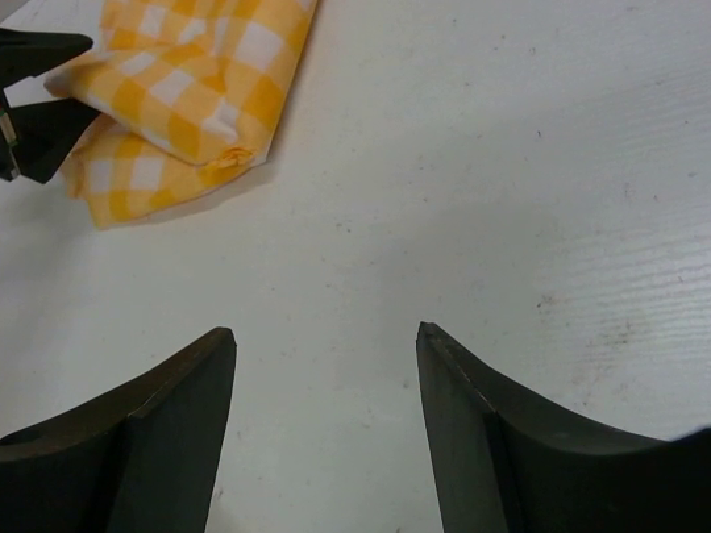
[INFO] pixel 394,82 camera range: 0.287m
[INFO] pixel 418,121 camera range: 0.273m
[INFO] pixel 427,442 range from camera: 0.229m
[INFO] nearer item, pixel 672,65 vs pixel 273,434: pixel 672,65
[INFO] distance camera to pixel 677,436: 0.189m
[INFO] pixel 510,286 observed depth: 0.228m
